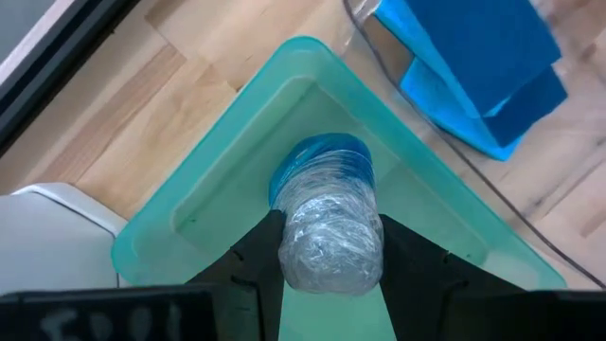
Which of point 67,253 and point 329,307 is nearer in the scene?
point 67,253

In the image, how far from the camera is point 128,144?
0.252 meters

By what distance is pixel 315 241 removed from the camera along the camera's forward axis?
3.38 inches

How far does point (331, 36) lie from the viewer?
0.250 m

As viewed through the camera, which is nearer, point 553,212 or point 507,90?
point 507,90

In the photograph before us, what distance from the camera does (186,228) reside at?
0.260m

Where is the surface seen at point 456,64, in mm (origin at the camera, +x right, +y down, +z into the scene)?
(96, -68, 194)

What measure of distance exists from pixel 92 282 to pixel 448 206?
0.899 ft

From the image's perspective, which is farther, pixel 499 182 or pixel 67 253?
pixel 499 182

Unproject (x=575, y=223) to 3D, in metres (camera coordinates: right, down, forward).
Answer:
(0.248, 0.047, 0.279)

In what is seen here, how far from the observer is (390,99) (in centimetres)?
25.6

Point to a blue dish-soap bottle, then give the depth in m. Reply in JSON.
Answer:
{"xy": [327, 223], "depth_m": 0.088}

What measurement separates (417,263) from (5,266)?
192 mm

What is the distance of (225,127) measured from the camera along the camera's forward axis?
251 millimetres

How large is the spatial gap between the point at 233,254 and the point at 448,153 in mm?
242

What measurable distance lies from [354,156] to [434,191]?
16.4 centimetres

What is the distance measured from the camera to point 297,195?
0.105m

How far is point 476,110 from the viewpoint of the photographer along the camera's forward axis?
0.197 metres
